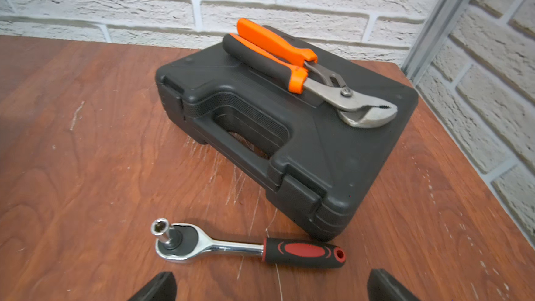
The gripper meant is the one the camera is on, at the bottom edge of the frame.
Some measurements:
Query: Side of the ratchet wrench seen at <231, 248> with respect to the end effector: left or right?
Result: Left.
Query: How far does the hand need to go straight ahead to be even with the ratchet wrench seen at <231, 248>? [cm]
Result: 5.0 centimeters.
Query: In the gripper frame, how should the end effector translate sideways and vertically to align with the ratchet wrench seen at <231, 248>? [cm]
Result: 3.4 centimeters left, then 3.3 centimeters down.
